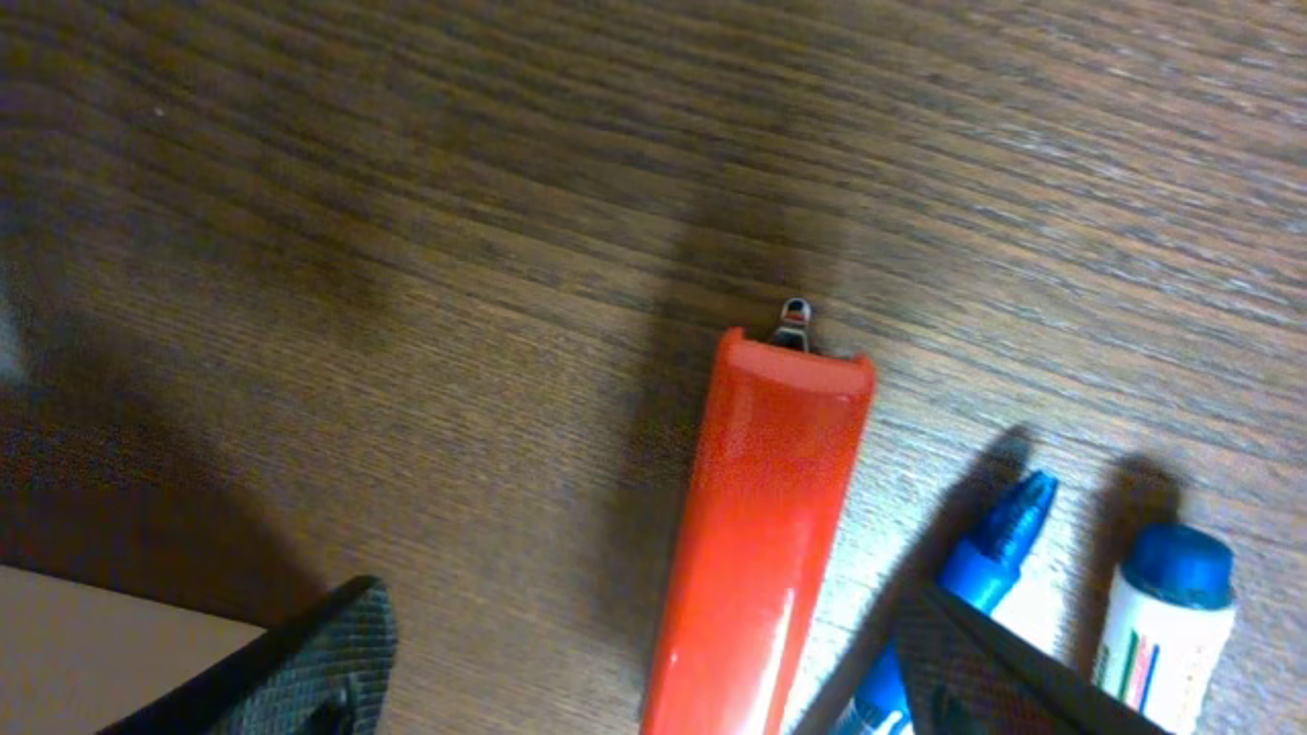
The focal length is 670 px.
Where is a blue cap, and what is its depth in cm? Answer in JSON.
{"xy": [1177, 564], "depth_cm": 10.6}
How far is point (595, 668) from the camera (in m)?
0.14
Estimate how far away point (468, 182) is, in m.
0.12
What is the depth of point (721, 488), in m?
0.09
